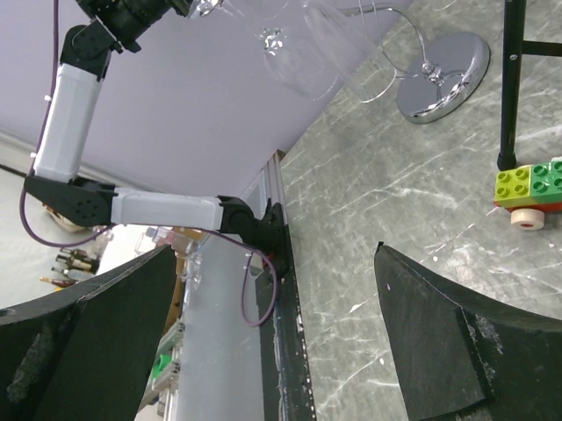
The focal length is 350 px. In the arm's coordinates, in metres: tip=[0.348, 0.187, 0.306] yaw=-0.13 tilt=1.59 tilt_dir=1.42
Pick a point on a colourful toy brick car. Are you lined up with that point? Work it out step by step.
Colourful toy brick car: at (529, 189)
Where the gripper would land if lowered straight down: (558, 376)
Gap right in the image ≈ 0.063 m, after correcting for the viewing angle (in raw pixels, the point is left of the landing spot)
Gap up in the image ≈ 0.138 m
Image right, in the arm's axes = (cos(yaw), sin(yaw)) = (cos(-0.13), sin(-0.13)) = (0.992, -0.130)
Image up, in the arm's axes = (-sin(yaw), cos(yaw)) = (0.130, 0.992)
Move = gap right × image right + gap up × image up = 0.063 × (0.992, -0.130) + 0.138 × (0.130, 0.992) = (0.080, 0.129) m
Goal = tip + move = (0.348, 0.187) + (0.080, 0.129) = (0.428, 0.316) m
Distance to move = √(0.080² + 0.129²) = 0.152 m
Lined up (within 0.02 m)? 0.152 ≥ 0.02, so no
